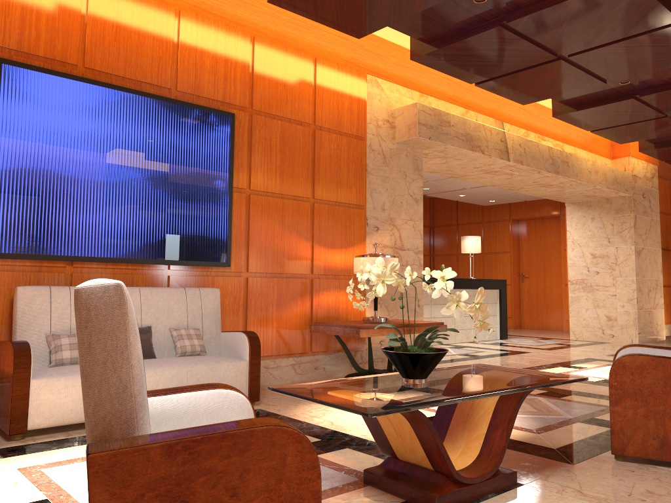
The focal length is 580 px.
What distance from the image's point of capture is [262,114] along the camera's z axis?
580 cm

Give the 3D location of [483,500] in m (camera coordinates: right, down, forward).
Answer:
(0.67, 1.23, 2.63)

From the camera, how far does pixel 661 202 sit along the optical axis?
1274cm

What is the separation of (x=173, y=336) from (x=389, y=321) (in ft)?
7.67

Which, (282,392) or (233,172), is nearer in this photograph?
(282,392)

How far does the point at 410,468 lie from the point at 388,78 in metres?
5.28

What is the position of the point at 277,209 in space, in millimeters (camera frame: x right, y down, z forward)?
(-581, -184, 5820)

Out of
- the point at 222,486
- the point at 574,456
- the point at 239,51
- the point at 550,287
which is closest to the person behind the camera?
the point at 222,486

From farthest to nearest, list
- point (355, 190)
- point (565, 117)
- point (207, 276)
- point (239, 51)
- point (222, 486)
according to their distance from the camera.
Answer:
point (565, 117) > point (355, 190) > point (239, 51) > point (207, 276) > point (222, 486)

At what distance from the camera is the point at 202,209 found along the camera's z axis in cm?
521

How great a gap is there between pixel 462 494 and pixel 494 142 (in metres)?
6.07

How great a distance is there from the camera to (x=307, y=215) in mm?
6070

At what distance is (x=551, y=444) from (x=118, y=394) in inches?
119

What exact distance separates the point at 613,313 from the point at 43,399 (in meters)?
10.2

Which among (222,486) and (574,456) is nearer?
(222,486)

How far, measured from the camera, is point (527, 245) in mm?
14305

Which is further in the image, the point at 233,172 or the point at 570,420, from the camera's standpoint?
the point at 233,172

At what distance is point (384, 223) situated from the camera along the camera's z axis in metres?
6.90

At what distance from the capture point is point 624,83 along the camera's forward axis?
270 inches

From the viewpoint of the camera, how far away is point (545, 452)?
3.41m

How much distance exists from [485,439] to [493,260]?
12.1 m

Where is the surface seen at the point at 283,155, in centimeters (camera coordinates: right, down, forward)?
(-53, -74, 591)

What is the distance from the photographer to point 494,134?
795cm
